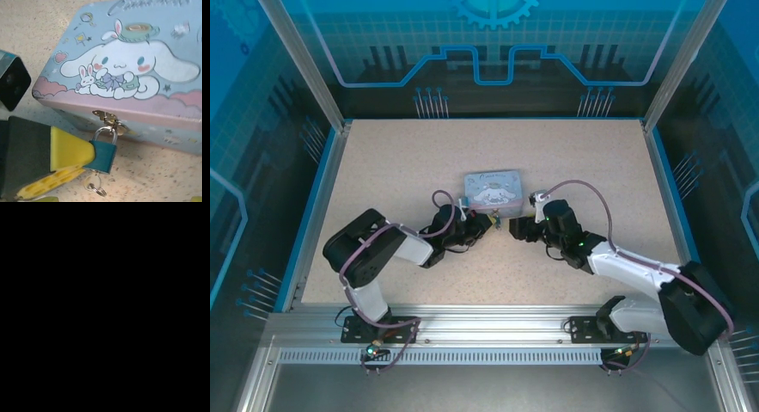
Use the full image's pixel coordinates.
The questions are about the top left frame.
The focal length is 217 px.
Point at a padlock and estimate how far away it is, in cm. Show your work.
Location: (104, 154)
Endpoints: (97, 172), (107, 126)
Span in pixels = √((107 − 97)² + (172 − 126)²) = 47 px
True span ≈ 4.2 cm
Depth = focal length × true span ÷ span in pixels = 217 × 4.2 ÷ 47 = 19.4 cm
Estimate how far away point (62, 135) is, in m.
0.162
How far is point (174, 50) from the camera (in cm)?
16.3
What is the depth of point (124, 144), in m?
0.232
